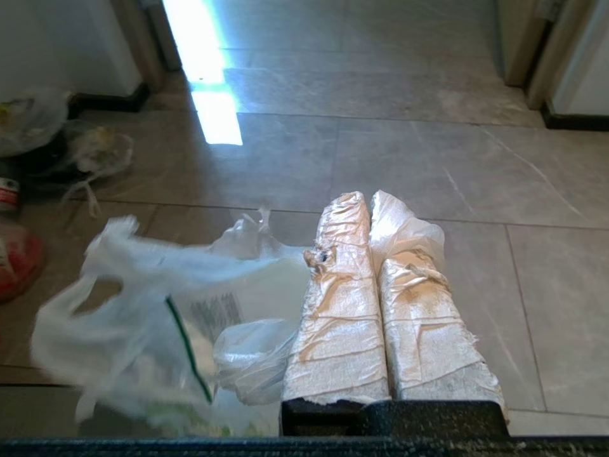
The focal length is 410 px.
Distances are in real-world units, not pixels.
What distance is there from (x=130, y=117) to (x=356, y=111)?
2.278ft

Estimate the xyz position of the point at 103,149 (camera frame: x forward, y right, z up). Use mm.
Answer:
(1057, -501, 198)

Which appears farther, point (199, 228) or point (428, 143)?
point (428, 143)

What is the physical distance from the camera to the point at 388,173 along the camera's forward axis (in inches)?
42.17

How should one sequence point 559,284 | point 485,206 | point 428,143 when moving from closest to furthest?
1. point 559,284
2. point 485,206
3. point 428,143

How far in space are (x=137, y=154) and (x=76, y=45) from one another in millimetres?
345

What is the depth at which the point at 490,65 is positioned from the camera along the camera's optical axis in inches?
54.53

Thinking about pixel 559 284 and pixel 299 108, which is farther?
pixel 299 108

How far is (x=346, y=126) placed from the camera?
1.21m

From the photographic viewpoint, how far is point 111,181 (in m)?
1.12

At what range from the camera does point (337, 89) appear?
1.33m

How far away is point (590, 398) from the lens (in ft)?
2.25

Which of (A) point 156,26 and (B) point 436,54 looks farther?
(B) point 436,54

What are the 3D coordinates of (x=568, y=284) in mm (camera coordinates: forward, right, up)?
(829, 561, -118)

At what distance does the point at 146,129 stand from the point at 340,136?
57.9cm

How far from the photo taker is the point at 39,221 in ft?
3.42

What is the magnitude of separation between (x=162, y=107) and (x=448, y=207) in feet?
3.03

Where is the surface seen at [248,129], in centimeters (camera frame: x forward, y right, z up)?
(122.4, -16.2, 29.4)

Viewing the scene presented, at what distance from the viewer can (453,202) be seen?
0.99 metres

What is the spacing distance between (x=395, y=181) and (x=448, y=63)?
2.091ft

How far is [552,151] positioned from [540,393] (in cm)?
69.9

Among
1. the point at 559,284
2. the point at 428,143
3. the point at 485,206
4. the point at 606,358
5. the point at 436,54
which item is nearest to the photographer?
the point at 606,358

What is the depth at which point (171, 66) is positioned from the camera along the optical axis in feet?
4.64
